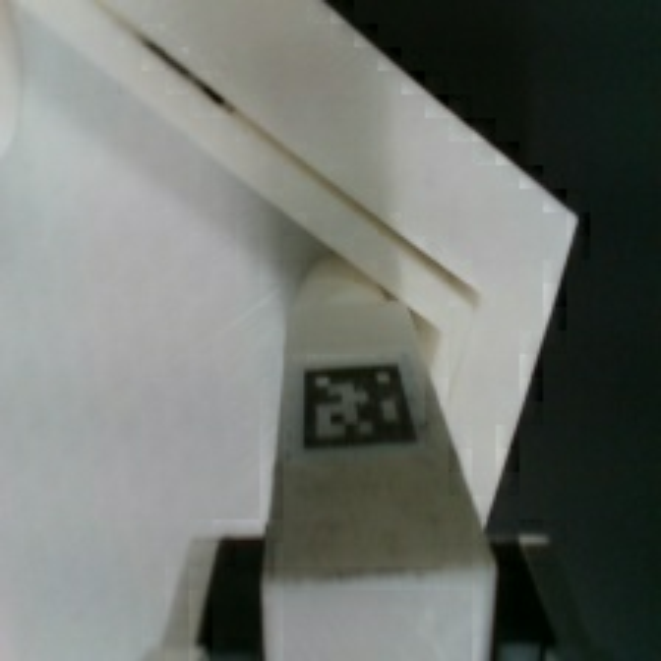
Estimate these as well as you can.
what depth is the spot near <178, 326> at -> ~14.4 cm
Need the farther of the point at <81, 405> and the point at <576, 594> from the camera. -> The point at <576, 594>
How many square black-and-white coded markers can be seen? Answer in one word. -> One
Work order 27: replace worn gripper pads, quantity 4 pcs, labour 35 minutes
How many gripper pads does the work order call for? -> The work order calls for 4 gripper pads.
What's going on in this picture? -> A pale gripper finger with a square coded marker on it reaches toward the corner of a white, raised-edged object, with a dark area beyond.
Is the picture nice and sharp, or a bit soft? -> Rather soft and grainy
